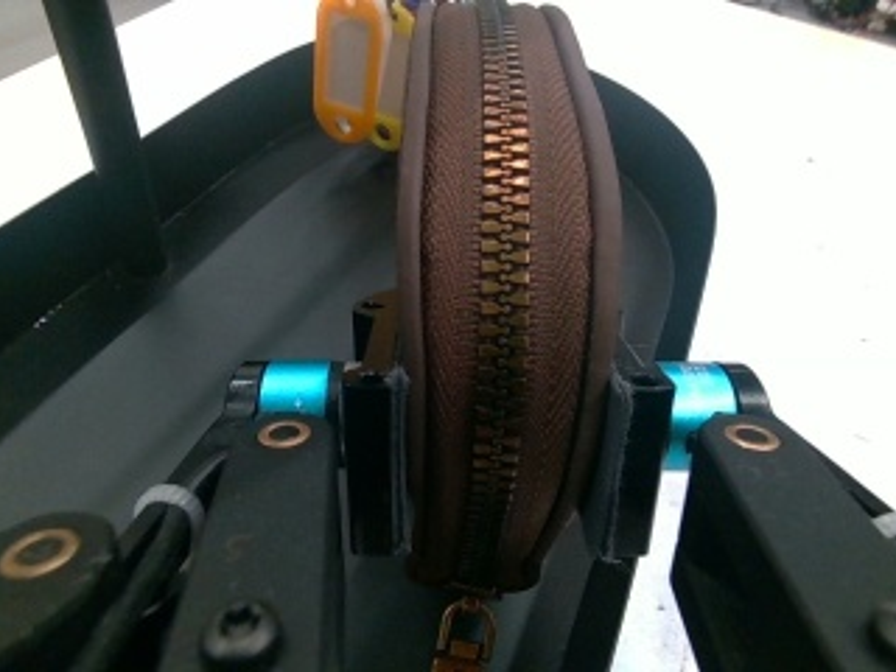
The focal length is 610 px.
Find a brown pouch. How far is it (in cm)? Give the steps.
Position in the image: (508, 233)
Edge pixels: (401, 296), (617, 296)
Span in the image = 617 − 401 = 216 px
True span ≈ 2.7 cm
Depth = focal length × true span / span in the image = 610 × 2.7 / 216 = 7.6 cm
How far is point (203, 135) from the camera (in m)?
0.181
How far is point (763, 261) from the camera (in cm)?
21.2
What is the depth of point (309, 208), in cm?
19.8
